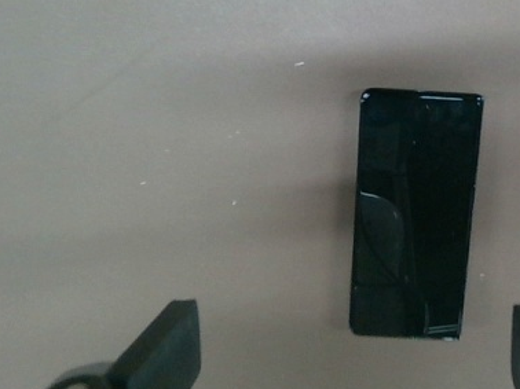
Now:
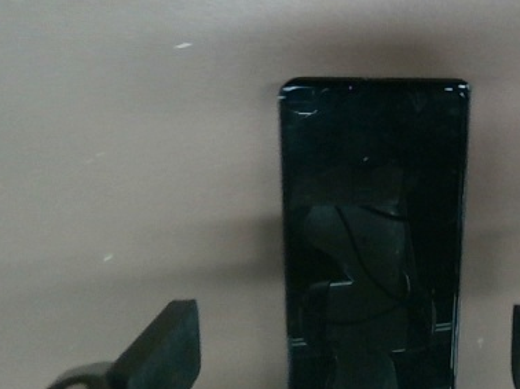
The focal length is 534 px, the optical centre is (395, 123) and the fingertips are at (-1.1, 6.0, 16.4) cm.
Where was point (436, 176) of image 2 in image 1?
[460, 158]
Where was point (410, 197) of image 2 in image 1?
[442, 171]
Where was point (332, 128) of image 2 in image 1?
[393, 123]
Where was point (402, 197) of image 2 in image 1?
[436, 171]
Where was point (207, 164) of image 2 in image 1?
[306, 143]
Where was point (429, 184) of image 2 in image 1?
[455, 163]
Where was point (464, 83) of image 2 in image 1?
[480, 96]
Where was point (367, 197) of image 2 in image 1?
[414, 170]
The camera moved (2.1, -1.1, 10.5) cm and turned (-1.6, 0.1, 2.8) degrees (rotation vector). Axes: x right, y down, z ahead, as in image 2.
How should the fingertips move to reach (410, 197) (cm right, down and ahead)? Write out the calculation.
Same point in image 1: (442, 171)
Lens distortion: small
With the camera's turn undone = (442, 171) rotated by (1.6, -0.1, -2.8) degrees = (443, 154)
Shift in y = 154 - 197 = -43 px
Pixels from centre = 154 - 123 = 31 px
Depth = (focal length * move down - pixels from centre * move ahead) / shift = (534 * (-1.1) - 31 * 10.5) / (-43) = (-587.4 - 325.5) / (-43) = -912.9 / (-43) = 21.2 cm
Right of the camera = (x - centre x) * depth / focal length = (410 - 395) * 21.2 / 534 = 0.6 cm
Down from the camera = (y - centre y) * depth / focal length = (197 - 123) * 21.2 / 534 = 2.9 cm
From the fingertips = (right, down, depth) - fingertips = (0.6, 2.9, 21.2) - (-1.1, 6.0, 16.4) = (1.7, -3.1, 4.8) cm
If I closed now, would that point be between the fingertips? no
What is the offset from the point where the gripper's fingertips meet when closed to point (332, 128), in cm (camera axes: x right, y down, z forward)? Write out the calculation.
Same point in image 1: (393, 123)
Lens distortion: small
With the camera's turn undone = (393, 123) rotated by (1.6, -0.1, -2.8) degrees = (392, 108)
Shift in x = 392 - 332 = 60 px
Pixels from centre = 392 - 395 = -3 px
Depth = (focal length * move right - pixels from centre * move ahead) / shift = (534 * 2.1 - (-3) * 10.5) / 60 = (1121.4 - (-31.5)) / 60 = 1152.9 / 60 = 19.2 cm
Right of the camera = (x - centre x) * depth / focal length = (332 - 395) * 19.2 / 534 = -2.3 cm
Down from the camera = (y - centre y) * depth / focal length = (128 - 123) * 19.2 / 534 = 0.2 cm
From the fingertips = (right, down, depth) - fingertips = (-2.3, 0.2, 19.2) - (-1.1, 6.0, 16.4) = (-1.2, -5.8, 2.8) cm
If I closed now, would that point be between the fingertips? no
